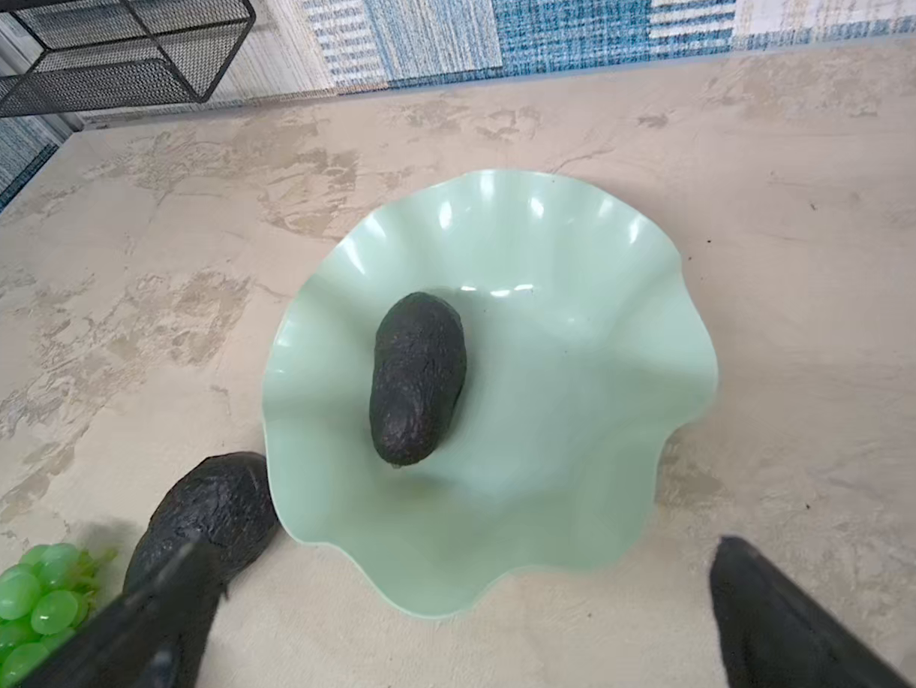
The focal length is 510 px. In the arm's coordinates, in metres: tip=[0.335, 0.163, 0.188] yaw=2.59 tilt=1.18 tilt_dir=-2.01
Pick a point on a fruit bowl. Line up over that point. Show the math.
Fruit bowl: at (554, 267)
Spot straight below the gripper: (562, 669)
Gap right in the image ≈ 0.023 m
Gap up in the image ≈ 0.187 m
Image right, in the arm's axes = (cos(yaw), sin(yaw)) = (cos(2.59), sin(2.59)) = (-0.852, 0.524)
Image up, in the arm's axes = (-sin(yaw), cos(yaw)) = (-0.524, -0.852)
Move = gap right · image right + gap up · image up = 0.023 · (-0.852, 0.524) + 0.187 · (-0.524, -0.852) = (-0.118, -0.147) m
Goal = tip + move = (0.335, 0.163) + (-0.118, -0.147) = (0.217, 0.016) m
Distance to move = √((-0.118)² + (-0.147)²) = 0.189 m
Lined up already (within 0.02 m)? 0.189 ≥ 0.02, so no
